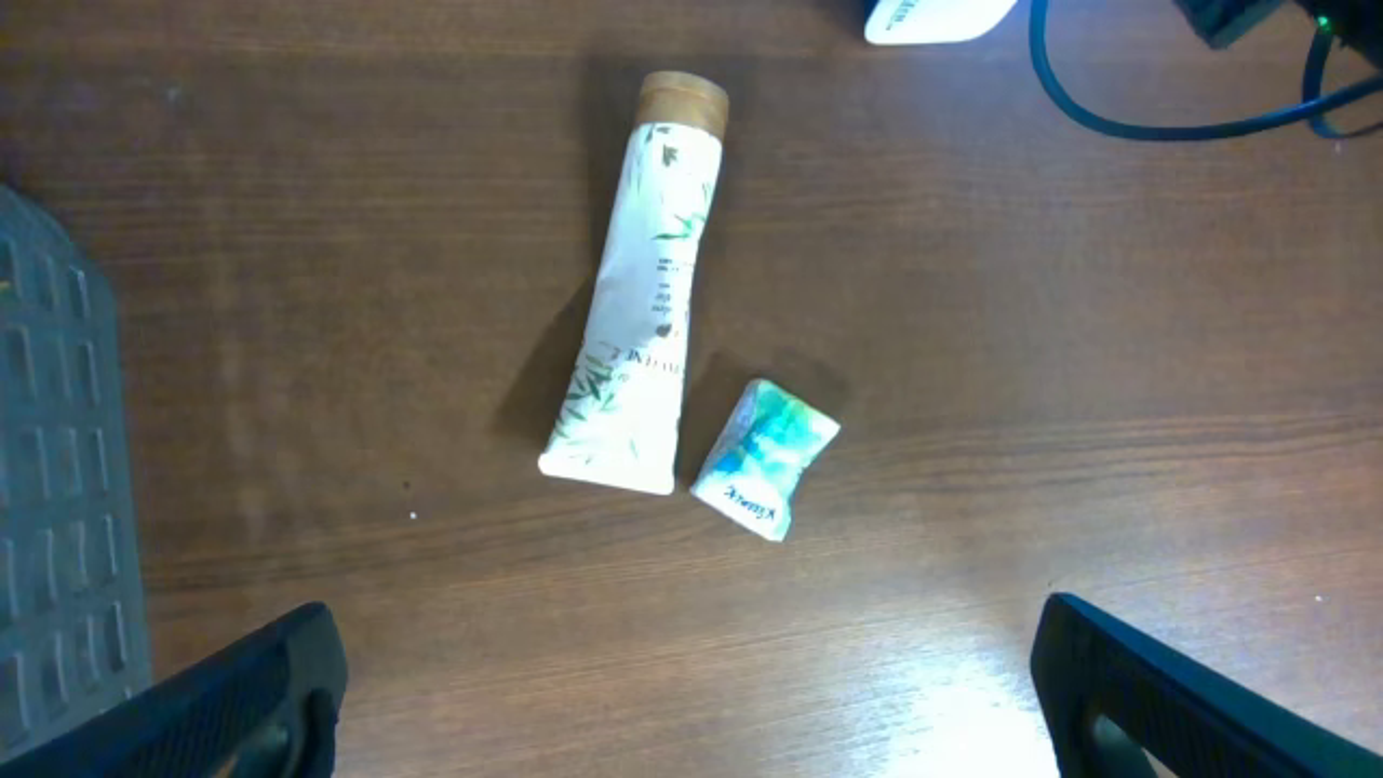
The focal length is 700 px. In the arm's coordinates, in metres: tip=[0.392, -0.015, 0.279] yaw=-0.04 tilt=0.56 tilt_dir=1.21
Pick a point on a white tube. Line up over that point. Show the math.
White tube: pixel (612, 446)
Where the gripper would land: (585, 491)
Error right in the picture ≈ 0.011 m
Error up in the picture ≈ 0.024 m
Picture right, in the arm's axes = (cos(yaw), sin(yaw)) = (cos(-0.04), sin(-0.04)) = (0.999, -0.040)
Picture up, in the arm's axes = (-sin(yaw), cos(yaw)) = (0.040, 0.999)
Move = error right * picture right + error up * picture up = 0.011 * (0.999, -0.040) + 0.024 * (0.040, 0.999) = (0.012, 0.024) m
Target = tip + move = (0.392, -0.015) + (0.012, 0.024) = (0.404, 0.009) m
Length of the move = sqrt(0.012^2 + 0.024^2) = 0.027 m
Lined up before the move (within 0.02 m)? 0.027 >= 0.02, so no
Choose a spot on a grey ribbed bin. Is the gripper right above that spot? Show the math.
Grey ribbed bin: pixel (74, 634)
Where the gripper would land: (585, 491)
Error right in the picture ≈ -0.190 m
Error up in the picture ≈ -0.047 m
Picture right, in the arm's axes = (cos(yaw), sin(yaw)) = (cos(-0.04), sin(-0.04)) = (0.999, -0.040)
Picture up, in the arm's axes = (-sin(yaw), cos(yaw)) = (0.040, 0.999)
Move = error right * picture right + error up * picture up = -0.190 * (0.999, -0.040) + (-0.047) * (0.040, 0.999) = (-0.192, -0.039) m
Target = tip + move = (0.392, -0.015) + (-0.192, -0.039) = (0.200, -0.054) m
Length of the move = sqrt((-0.192)^2 + (-0.039)^2) = 0.196 m
Lined up (within 0.02 m)? 0.196 >= 0.02, so no
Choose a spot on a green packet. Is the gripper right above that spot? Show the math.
Green packet: pixel (774, 435)
Where the gripper would land: (585, 491)
Error right in the picture ≈ 0.094 m
Error up in the picture ≈ 0.032 m
Picture right, in the arm's axes = (cos(yaw), sin(yaw)) = (cos(-0.04), sin(-0.04)) = (0.999, -0.040)
Picture up, in the arm's axes = (-sin(yaw), cos(yaw)) = (0.040, 0.999)
Move = error right * picture right + error up * picture up = 0.094 * (0.999, -0.040) + 0.032 * (0.040, 0.999) = (0.095, 0.028) m
Target = tip + move = (0.392, -0.015) + (0.095, 0.028) = (0.487, 0.013) m
Length of the move = sqrt(0.095^2 + 0.028^2) = 0.099 m
Lined up (within 0.02 m)? 0.099 >= 0.02, so no
